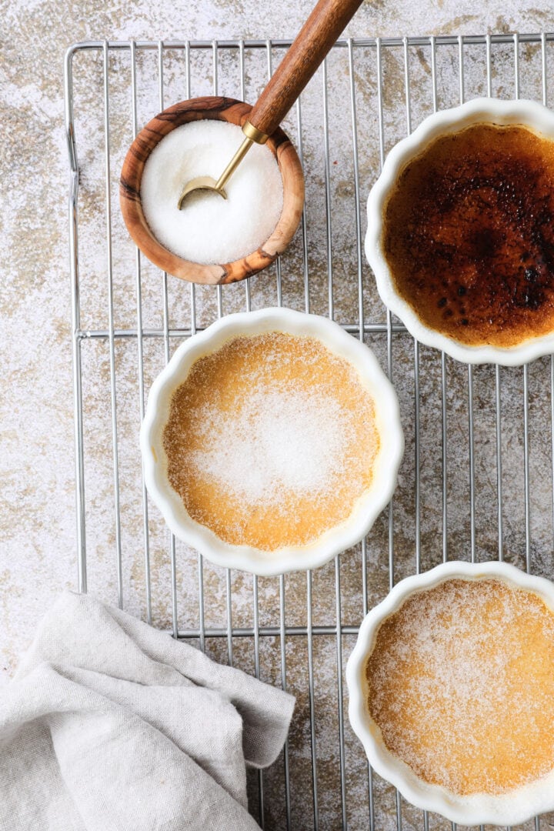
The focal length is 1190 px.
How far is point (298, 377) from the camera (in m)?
0.519
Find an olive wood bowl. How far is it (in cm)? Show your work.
Location: (138, 216)
Endpoints: (139, 133), (281, 252)
Apparent size = √((281 - 139)² + (252 - 133)²) = 185 px
True size ≈ 7.8 cm
Depth = focal length · true size / apparent size = 1190 · 7.8 / 185 = 50.2 cm
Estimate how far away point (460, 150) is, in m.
0.515
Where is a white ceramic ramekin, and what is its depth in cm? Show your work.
Location: (365, 502)
Endpoints: (212, 560), (332, 323)
Apparent size = √((332 - 212)² + (560 - 323)²) = 266 px
True size ≈ 11.2 cm
Depth = focal length · true size / apparent size = 1190 · 11.2 / 266 = 50.1 cm
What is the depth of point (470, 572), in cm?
50.5
